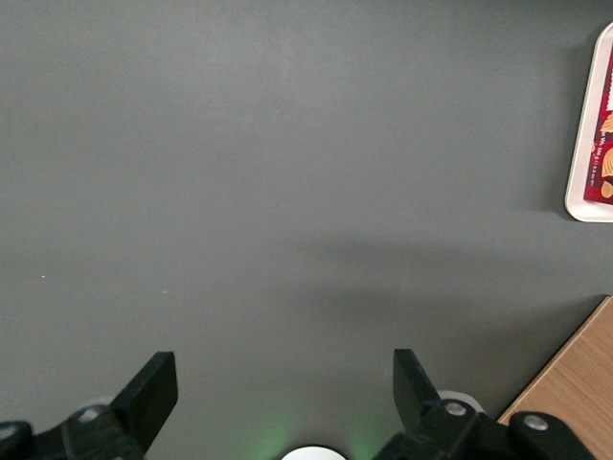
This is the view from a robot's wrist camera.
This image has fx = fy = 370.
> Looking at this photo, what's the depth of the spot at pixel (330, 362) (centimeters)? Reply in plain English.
From the lens, the spot at pixel (330, 362) is about 61.2 centimeters away.
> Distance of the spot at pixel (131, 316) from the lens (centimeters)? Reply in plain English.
In this image, the depth of the spot at pixel (131, 316) is roughly 60.5 centimeters.
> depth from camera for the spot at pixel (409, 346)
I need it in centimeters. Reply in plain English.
The spot at pixel (409, 346) lies at roughly 59.9 centimeters from the camera.
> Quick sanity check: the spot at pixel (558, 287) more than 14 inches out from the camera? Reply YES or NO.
YES.
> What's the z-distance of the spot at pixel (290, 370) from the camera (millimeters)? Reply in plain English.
From the viewpoint of this photo, the spot at pixel (290, 370) is 618 millimeters away.
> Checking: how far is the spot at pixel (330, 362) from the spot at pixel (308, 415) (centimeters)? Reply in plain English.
In the real scene, the spot at pixel (330, 362) and the spot at pixel (308, 415) are separated by 11.1 centimeters, point to point.
